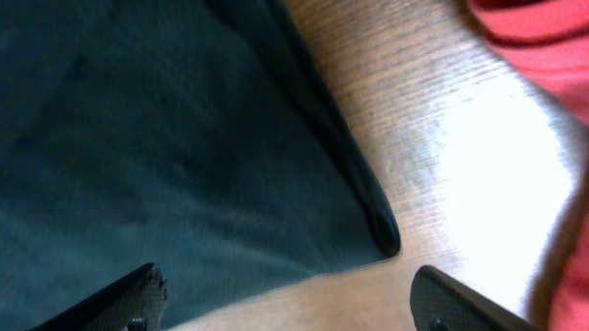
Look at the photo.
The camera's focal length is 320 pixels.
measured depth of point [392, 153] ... 10 centimeters
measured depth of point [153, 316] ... 9 centimeters
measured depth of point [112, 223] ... 12 centimeters
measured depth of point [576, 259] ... 11 centimeters
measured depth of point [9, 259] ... 13 centimeters
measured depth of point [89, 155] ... 11 centimeters
